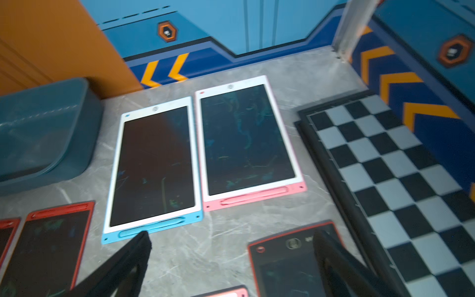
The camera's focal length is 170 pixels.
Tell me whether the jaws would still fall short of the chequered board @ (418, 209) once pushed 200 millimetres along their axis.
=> no
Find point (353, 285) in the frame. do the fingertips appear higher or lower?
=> higher
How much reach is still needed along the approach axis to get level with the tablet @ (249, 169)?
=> 211 millimetres
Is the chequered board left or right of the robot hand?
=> right
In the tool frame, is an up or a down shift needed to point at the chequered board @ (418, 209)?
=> down
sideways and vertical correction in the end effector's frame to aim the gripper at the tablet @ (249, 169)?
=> 32 millimetres to the right / 98 millimetres down
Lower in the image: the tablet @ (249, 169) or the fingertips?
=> the fingertips
